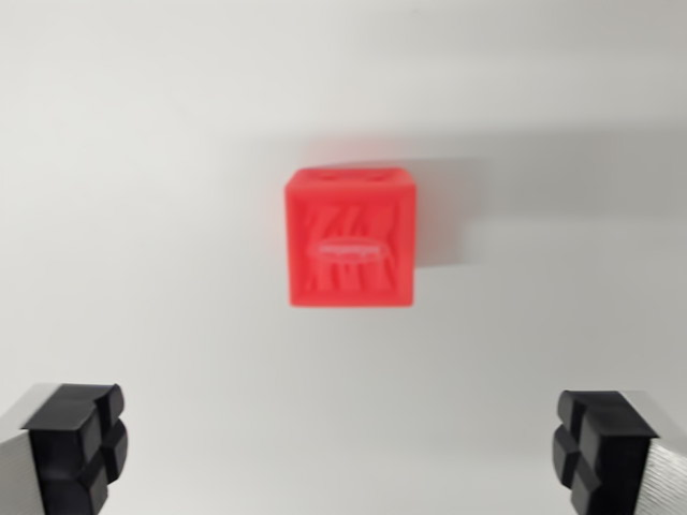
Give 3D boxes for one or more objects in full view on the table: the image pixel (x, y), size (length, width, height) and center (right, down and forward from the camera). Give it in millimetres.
red cube block: [351, 233], [54, 52, 52], [4, -13, 250] mm

